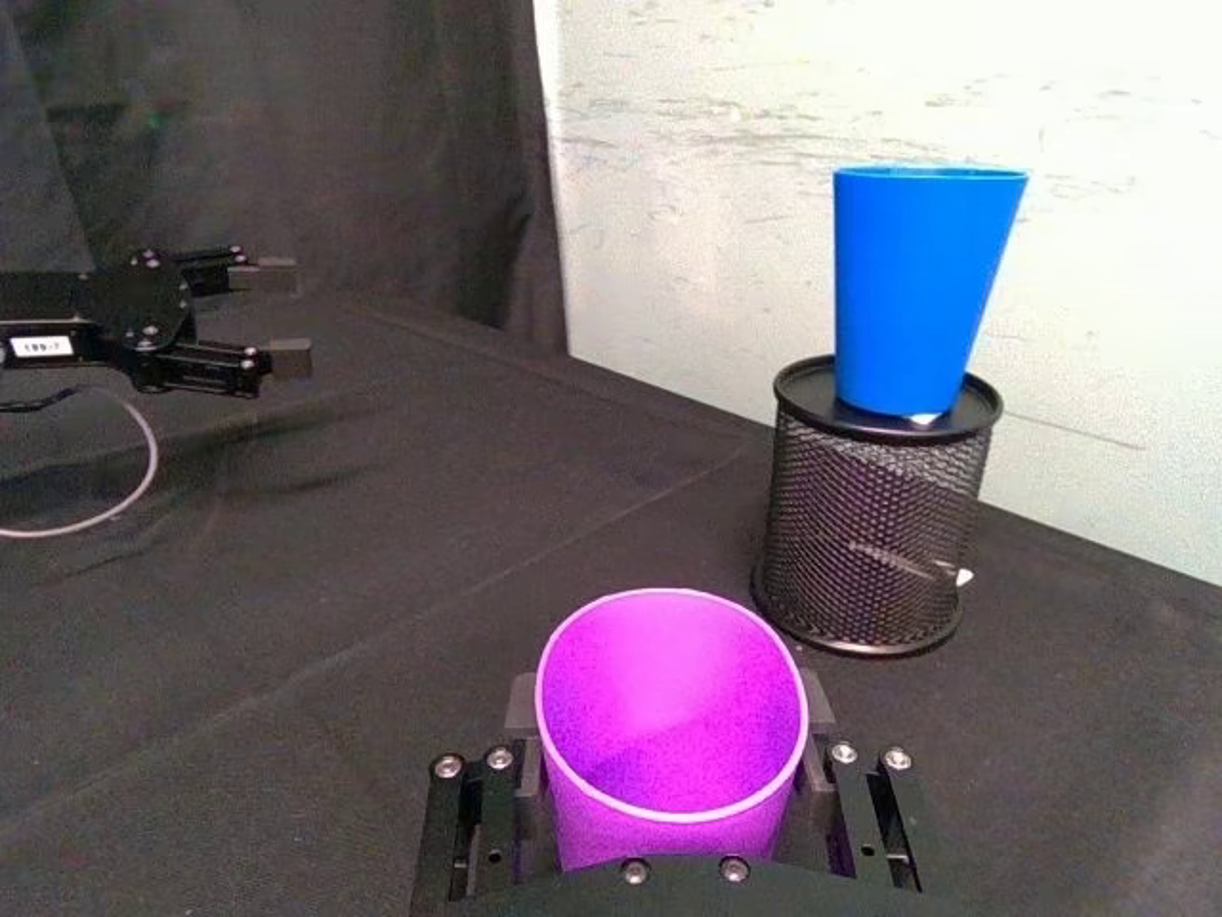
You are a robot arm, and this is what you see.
(1) Could you figure out which of the blue cup near (923, 234) and the purple cup near (669, 692) is farther away? Format: JSON
Solution: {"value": "blue cup"}
(2) What does the blue cup near (923, 234) measure lengthwise (cm)? Format: JSON
Solution: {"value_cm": 8.5}
(3) How wide is the blue cup near (923, 234), so I know how far to open the claw (cm)? Format: JSON
Solution: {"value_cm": 5.0}
(4) What's the length of the vector from the blue cup near (923, 234) to the purple cup near (669, 692) (cm)? Format: JSON
Solution: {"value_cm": 16.7}
